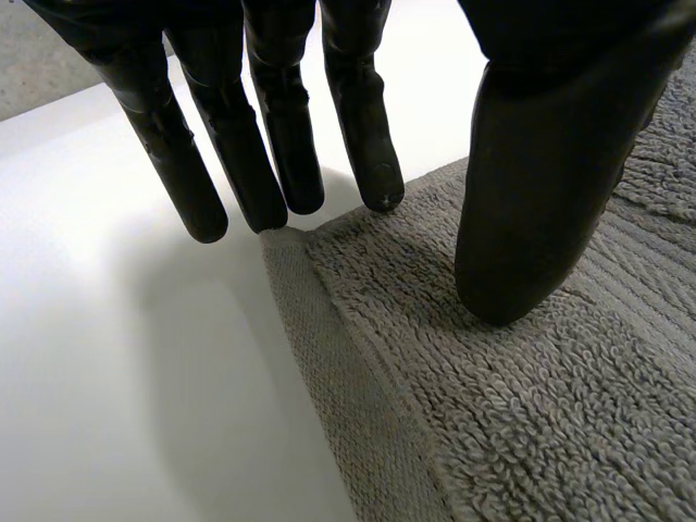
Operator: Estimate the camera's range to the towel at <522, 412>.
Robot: About 0.118 m.
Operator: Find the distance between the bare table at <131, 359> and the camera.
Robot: About 0.189 m.
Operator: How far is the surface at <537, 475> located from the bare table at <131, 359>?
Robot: About 0.167 m.
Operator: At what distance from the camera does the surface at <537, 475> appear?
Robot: About 0.109 m.
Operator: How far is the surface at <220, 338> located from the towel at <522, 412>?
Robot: About 0.127 m.
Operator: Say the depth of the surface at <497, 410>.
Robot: About 0.119 m.
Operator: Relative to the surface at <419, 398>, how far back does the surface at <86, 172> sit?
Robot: About 0.185 m.
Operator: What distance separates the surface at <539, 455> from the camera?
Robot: About 0.111 m.
